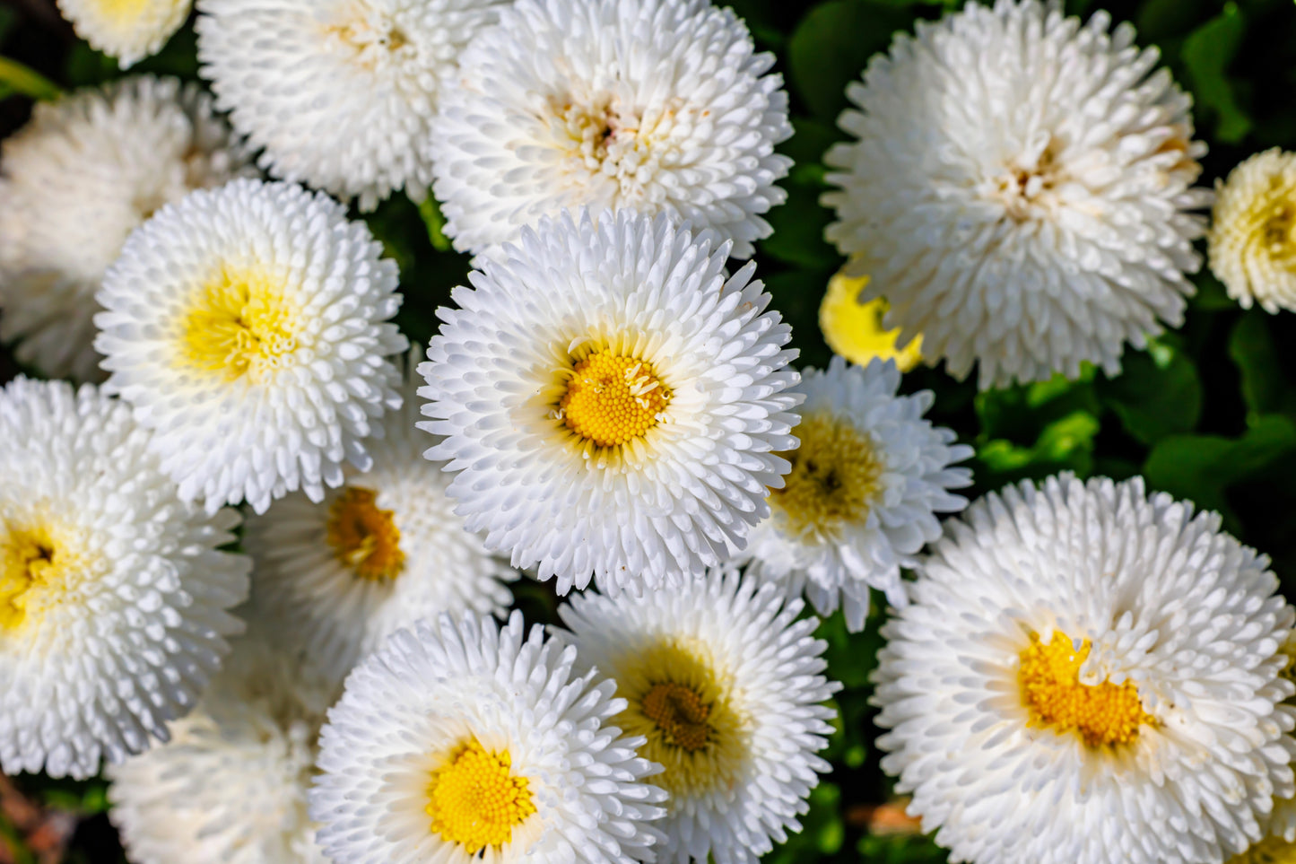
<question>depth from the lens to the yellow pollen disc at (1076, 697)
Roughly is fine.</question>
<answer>It's roughly 13 centimeters from the lens.</answer>
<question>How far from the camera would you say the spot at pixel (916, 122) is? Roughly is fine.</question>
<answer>Estimated at 15 centimeters.</answer>
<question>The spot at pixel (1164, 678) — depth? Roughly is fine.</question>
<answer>13 centimeters from the camera.</answer>
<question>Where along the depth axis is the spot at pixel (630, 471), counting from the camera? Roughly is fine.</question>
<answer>Estimated at 12 centimeters.</answer>
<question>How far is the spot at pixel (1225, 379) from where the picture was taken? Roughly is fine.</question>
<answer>Roughly 17 centimeters.</answer>
